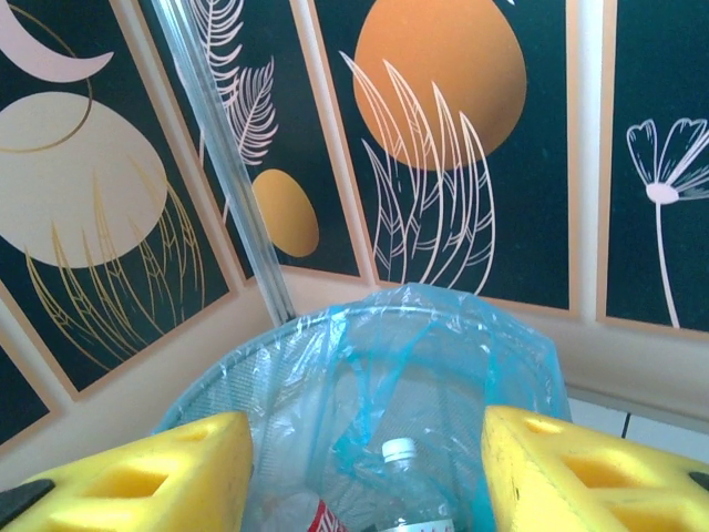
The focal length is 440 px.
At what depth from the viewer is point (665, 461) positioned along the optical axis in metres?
0.065

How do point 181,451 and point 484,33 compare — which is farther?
point 484,33

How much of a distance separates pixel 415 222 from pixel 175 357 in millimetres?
499

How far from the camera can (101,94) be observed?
0.655 meters

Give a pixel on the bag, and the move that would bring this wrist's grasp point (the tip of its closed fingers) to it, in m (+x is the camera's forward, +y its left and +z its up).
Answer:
[443,333], offset (0.243, -0.067, -0.013)

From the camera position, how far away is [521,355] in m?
0.279

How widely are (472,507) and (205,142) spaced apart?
709 mm

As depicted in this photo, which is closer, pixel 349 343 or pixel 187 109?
pixel 349 343

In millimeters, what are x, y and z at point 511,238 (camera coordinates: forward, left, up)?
(572, -206, 42)

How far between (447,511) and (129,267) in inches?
23.71

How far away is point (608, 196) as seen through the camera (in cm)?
47.6

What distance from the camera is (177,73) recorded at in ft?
2.430

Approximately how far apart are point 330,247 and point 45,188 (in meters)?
0.441

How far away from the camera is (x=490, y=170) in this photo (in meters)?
0.543

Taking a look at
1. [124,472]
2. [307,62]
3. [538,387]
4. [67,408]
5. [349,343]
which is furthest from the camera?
[67,408]

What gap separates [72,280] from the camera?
0.654m

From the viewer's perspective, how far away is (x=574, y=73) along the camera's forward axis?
1.436ft

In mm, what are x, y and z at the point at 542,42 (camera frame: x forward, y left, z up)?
(441, -191, 232)
